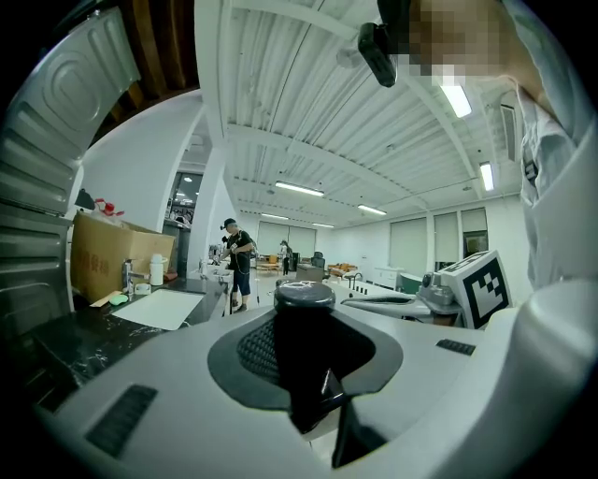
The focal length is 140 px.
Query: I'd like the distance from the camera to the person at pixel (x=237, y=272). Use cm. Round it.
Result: approximately 218 cm
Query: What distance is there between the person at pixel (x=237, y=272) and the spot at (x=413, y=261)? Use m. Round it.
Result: approximately 5.32 m
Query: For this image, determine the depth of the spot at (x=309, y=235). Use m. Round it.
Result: approximately 5.72 m
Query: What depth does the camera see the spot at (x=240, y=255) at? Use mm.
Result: approximately 2188 mm
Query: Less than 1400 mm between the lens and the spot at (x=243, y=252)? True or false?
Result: false
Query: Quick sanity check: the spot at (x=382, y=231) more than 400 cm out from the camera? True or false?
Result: true
